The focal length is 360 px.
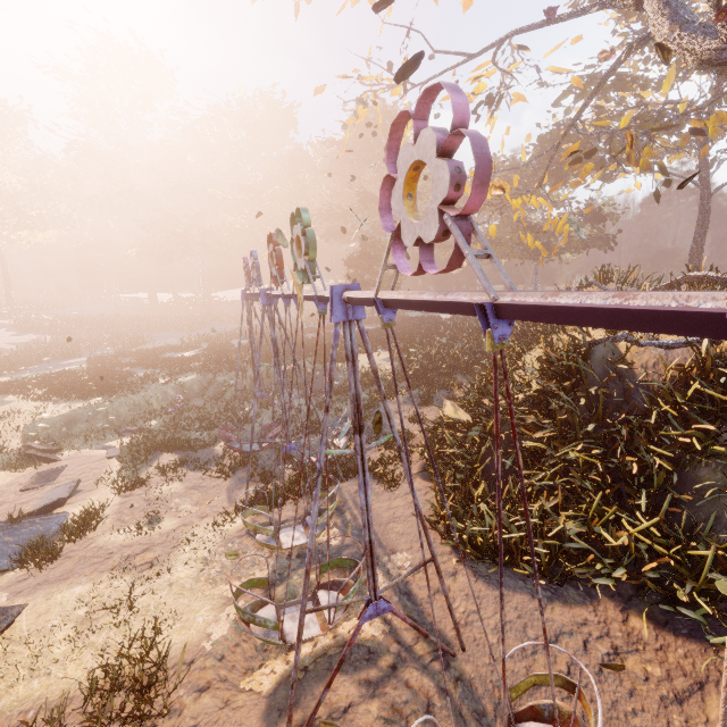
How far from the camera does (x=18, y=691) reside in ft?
20.2

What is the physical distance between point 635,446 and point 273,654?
332 inches

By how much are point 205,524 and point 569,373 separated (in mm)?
10715

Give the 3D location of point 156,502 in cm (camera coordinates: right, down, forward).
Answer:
(-663, 445, 1162)

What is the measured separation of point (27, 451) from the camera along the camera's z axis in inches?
601

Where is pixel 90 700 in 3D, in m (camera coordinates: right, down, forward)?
(-4.45, 5.49, 5.93)

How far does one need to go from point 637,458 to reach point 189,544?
10.8m

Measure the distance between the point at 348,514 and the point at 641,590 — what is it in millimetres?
6707

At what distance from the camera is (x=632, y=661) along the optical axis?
598 centimetres

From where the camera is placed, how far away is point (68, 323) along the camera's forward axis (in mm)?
46344

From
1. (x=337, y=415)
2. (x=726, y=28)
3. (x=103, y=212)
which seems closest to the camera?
(x=726, y=28)

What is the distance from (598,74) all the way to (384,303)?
35494 millimetres

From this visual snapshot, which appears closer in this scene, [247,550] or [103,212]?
[247,550]

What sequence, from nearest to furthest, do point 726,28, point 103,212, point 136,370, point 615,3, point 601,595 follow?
point 601,595, point 726,28, point 615,3, point 136,370, point 103,212

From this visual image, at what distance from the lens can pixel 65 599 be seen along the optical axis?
315 inches

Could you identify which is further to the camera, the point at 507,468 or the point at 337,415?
the point at 337,415

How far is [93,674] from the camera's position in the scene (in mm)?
5910

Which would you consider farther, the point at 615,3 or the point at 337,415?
the point at 337,415

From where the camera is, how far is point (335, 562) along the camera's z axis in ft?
24.5

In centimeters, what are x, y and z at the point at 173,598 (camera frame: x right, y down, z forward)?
(-415, 512, 794)

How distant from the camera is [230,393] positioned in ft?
70.5

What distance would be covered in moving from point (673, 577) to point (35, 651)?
11.7 metres

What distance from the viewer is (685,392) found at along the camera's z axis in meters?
7.48
